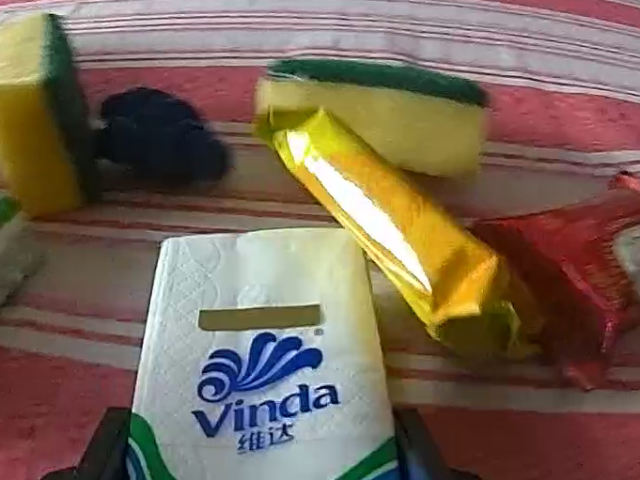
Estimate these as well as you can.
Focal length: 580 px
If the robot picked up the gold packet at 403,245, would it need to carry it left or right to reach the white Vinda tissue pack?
left

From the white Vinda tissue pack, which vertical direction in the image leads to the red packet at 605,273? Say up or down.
up

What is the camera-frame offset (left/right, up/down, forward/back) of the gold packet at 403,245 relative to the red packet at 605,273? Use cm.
5.4 left, 0.6 up and 0.3 forward

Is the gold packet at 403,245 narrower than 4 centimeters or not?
Yes.

